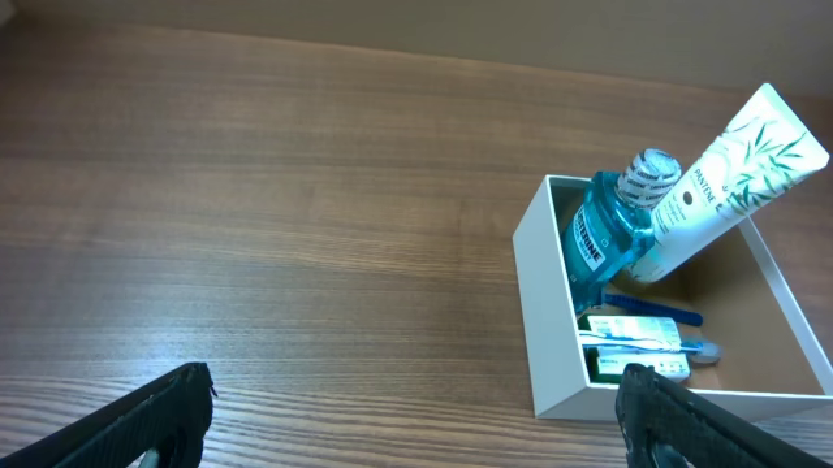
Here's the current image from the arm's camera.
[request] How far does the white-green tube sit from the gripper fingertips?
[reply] 12.5 in
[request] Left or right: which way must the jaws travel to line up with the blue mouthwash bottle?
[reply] right
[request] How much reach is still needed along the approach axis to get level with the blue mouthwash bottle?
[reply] 8.7 in
